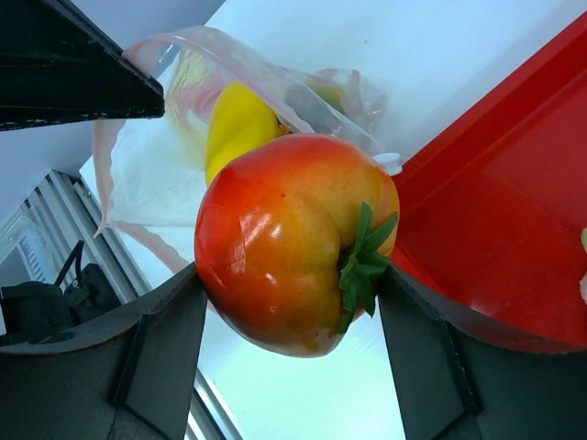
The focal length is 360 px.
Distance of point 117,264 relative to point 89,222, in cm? about 10.0 centimetres
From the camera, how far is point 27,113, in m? about 0.152 metres
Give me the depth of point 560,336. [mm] about 306 millimetres
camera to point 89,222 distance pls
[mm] about 559 millimetres
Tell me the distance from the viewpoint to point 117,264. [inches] about 20.3 inches
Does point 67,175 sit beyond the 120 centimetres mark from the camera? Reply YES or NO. NO
